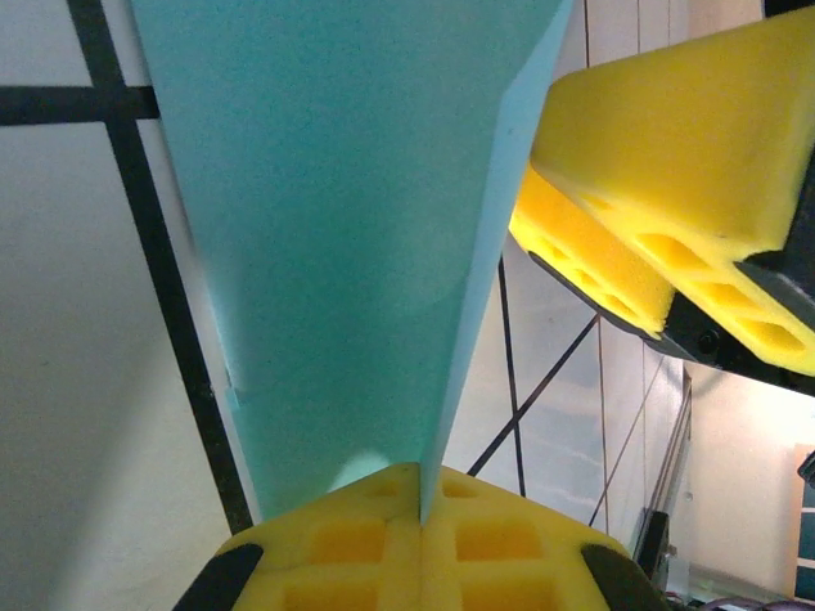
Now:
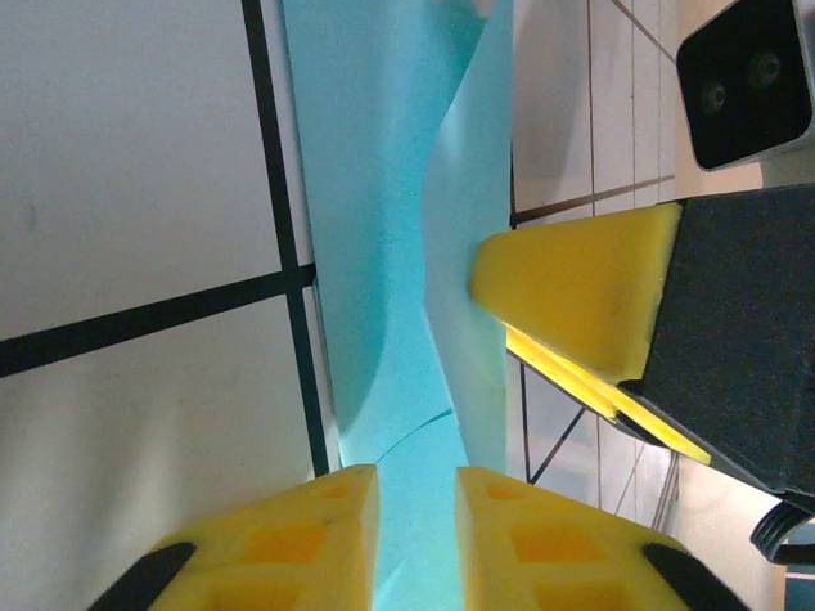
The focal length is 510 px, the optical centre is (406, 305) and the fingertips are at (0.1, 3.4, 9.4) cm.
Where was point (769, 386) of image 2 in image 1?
out of view
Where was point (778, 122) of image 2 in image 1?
out of view
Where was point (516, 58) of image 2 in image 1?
out of view
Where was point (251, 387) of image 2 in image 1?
[47, 248]
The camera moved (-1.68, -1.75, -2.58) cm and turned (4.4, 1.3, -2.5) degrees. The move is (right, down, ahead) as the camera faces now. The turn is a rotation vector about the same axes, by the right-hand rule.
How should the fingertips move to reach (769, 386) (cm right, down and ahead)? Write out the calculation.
Same point in image 1: out of view, so can't triangulate
Depth by eye ≈ 8.9 cm
Right of the camera = (x − centre x) × depth ÷ focal length = (769 − 406) × 8.9 ÷ 510 = 6.3 cm
Down from the camera = (y − centre y) × depth ÷ focal length = (386 − 305) × 8.9 ÷ 510 = 1.4 cm
From the fingertips = (right, down, depth) − fingertips = (6.3, 1.4, 8.9) − (0.1, 3.4, 9.4) = (6.2, -2.0, -0.5) cm
If I closed now, would that point be between the fingertips? no
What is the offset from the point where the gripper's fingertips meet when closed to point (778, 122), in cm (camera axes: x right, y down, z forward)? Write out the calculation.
Same point in image 1: out of view, so can't triangulate
Depth by eye ≈ 13.7 cm
Right of the camera = (x − centre x) × depth ÷ focal length = (778 − 406) × 13.7 ÷ 510 = 10.0 cm
Down from the camera = (y − centre y) × depth ÷ focal length = (122 − 305) × 13.7 ÷ 510 = -4.9 cm
From the fingertips = (right, down, depth) − fingertips = (10.0, -4.9, 13.7) − (0.1, 3.4, 9.4) = (9.9, -8.3, 4.3) cm
If I closed now, would that point be between the fingertips? no
